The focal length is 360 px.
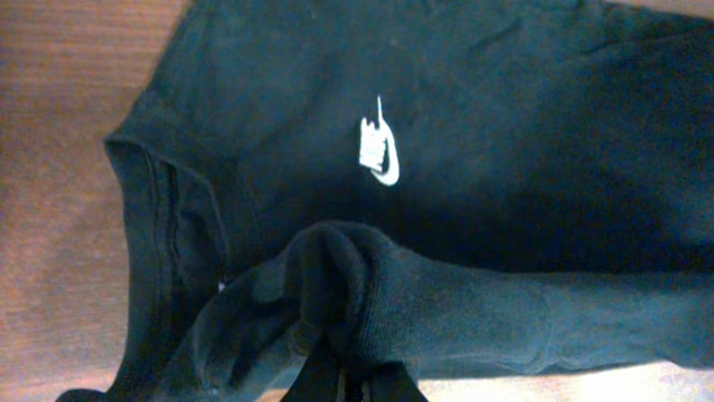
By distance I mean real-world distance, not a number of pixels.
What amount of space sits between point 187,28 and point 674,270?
1.102ft

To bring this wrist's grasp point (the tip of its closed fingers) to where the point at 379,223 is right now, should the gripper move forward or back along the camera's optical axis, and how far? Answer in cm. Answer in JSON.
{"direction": "forward", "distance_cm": 11.4}

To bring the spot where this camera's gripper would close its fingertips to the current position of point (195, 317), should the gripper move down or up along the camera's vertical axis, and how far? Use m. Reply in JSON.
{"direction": "down", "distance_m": 0.025}

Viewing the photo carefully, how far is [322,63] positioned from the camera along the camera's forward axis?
0.693ft

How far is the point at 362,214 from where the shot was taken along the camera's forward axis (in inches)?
8.16

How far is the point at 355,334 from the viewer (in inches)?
3.05

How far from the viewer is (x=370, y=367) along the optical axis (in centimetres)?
6.5

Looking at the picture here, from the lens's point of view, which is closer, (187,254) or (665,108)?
(187,254)

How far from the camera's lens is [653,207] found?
0.240 metres

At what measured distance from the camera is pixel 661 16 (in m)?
0.264

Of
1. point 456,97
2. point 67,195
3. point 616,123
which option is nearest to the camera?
point 67,195

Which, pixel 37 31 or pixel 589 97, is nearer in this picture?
pixel 37 31

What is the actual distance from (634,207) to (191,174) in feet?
0.904

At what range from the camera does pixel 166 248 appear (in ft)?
0.598

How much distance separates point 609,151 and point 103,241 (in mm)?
311

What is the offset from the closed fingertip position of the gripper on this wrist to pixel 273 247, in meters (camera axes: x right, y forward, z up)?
(-0.044, 0.099, 0.009)

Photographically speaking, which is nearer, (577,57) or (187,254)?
(187,254)

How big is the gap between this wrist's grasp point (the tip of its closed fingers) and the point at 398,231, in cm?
11.9

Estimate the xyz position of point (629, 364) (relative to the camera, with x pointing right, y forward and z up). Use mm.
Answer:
(176, 232, -105)

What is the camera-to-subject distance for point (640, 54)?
0.258 m

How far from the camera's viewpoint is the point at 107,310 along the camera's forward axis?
0.181m

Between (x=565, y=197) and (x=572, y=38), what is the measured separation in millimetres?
113

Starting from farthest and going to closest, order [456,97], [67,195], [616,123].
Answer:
1. [616,123]
2. [456,97]
3. [67,195]

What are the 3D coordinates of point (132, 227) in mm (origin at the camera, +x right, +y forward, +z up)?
(-115, 182, -13)

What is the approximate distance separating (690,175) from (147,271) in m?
0.344

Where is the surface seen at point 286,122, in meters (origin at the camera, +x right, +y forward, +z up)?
(-0.041, 0.204, 0.045)

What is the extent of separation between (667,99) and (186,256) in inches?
13.03
